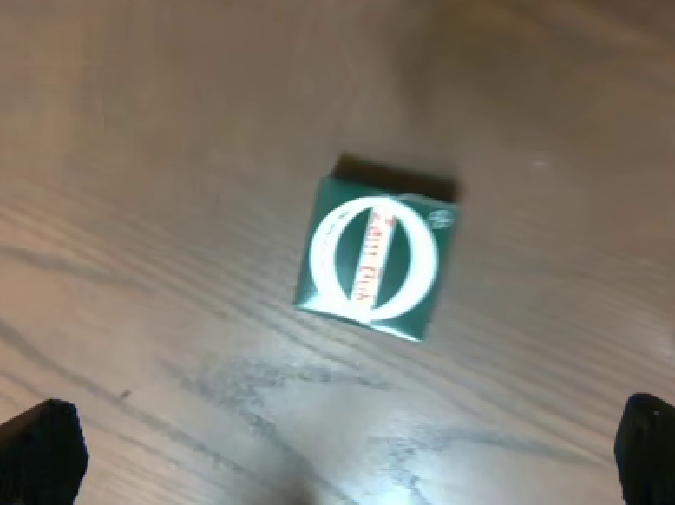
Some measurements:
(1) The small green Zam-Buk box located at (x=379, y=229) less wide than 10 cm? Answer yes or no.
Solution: yes
